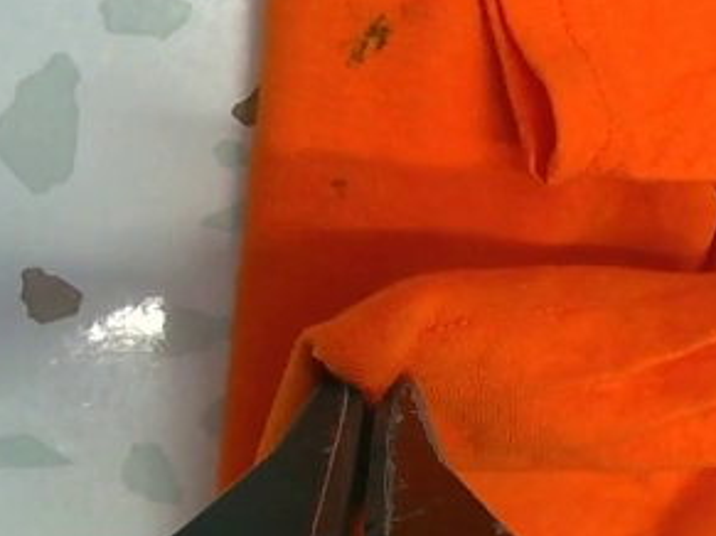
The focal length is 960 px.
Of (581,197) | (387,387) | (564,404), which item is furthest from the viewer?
(581,197)

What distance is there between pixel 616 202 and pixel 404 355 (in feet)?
0.241

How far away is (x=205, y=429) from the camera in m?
0.184

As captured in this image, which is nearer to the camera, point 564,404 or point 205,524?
point 205,524

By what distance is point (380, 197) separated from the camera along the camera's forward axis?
0.174 m

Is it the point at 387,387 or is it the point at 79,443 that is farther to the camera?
the point at 79,443

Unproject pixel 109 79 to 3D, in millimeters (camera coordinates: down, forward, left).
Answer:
(-30, 155, 40)

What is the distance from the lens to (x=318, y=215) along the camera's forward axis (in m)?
0.171

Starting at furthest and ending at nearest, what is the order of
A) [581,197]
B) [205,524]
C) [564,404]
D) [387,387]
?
[581,197], [564,404], [387,387], [205,524]

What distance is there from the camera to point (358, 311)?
14.4cm

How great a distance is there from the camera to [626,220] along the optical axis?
0.647 feet

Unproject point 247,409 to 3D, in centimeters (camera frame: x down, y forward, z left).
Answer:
(2.6, 18.1, 2.0)

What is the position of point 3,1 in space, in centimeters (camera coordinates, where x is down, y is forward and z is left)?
(-4.0, 14.5, 5.3)

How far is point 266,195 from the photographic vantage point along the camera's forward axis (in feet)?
0.547

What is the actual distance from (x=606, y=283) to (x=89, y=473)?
3.88 inches

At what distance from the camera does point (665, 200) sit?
7.81 inches

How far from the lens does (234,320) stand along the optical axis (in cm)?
17.6

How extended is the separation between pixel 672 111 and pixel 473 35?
0.153 ft

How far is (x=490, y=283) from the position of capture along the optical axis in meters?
0.158

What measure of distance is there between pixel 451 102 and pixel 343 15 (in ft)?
0.086

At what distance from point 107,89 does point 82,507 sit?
7.6 cm
